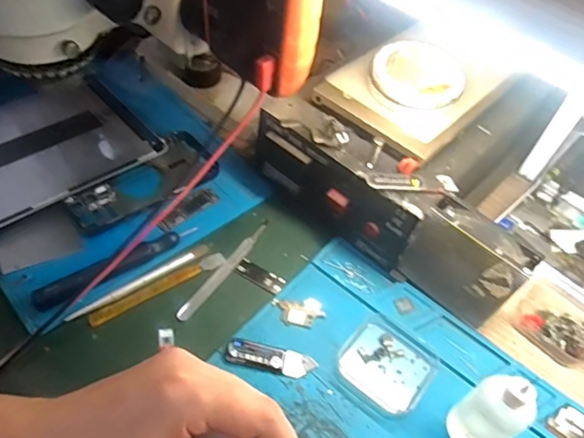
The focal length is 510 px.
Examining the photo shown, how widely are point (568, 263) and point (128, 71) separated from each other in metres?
0.48

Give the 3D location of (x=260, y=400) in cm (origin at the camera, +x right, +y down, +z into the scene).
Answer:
(-1.5, 8.4, 23.5)

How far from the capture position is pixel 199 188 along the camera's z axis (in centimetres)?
47.2

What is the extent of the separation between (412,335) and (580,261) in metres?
0.19

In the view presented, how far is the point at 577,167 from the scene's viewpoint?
21.47 inches

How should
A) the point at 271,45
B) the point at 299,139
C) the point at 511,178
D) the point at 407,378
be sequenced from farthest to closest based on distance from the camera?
1. the point at 511,178
2. the point at 299,139
3. the point at 407,378
4. the point at 271,45

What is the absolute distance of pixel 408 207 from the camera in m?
0.39

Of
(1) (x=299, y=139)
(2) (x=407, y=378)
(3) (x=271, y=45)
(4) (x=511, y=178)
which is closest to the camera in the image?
(3) (x=271, y=45)

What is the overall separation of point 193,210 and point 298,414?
0.651 ft

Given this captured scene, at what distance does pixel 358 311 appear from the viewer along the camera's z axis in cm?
41.5

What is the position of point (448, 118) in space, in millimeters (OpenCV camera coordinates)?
(129, -84, 438)

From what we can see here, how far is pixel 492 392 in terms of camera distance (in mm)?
327

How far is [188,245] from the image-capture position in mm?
433

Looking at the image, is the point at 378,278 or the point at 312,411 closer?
the point at 312,411

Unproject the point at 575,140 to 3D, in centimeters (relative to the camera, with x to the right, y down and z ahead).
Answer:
(30.0, -8.3, 57.1)

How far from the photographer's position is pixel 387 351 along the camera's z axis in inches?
15.69

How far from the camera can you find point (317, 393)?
0.37m

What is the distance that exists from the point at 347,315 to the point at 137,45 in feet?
1.28

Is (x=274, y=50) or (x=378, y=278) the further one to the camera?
(x=378, y=278)

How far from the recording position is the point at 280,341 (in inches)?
15.50

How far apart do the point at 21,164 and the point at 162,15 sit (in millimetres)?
193

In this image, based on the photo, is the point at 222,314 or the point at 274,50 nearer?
the point at 274,50

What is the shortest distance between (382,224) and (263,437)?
219 millimetres
